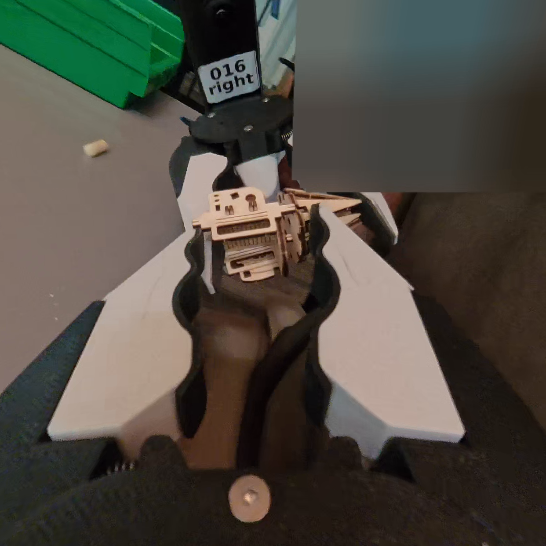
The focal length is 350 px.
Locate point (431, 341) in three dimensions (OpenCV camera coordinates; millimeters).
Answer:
(36, 15, 83)

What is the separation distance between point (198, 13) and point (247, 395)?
0.752ft

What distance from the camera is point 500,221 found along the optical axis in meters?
0.211

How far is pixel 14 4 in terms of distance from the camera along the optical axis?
34.4 centimetres

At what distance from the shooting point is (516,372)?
165 millimetres

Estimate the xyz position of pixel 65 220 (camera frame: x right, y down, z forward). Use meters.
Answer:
(-0.143, -0.036, 0.234)

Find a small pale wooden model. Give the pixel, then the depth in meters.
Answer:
(252, 234), 0.148 meters

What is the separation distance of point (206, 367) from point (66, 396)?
0.493ft

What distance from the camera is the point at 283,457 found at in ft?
0.702

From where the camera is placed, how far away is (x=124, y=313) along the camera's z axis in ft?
0.283

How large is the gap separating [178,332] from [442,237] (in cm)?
21.4

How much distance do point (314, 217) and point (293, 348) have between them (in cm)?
15.5

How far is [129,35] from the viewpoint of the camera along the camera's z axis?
36.1 centimetres

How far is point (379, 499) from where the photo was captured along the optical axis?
0.053 meters

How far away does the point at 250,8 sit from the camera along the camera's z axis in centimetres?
19.8
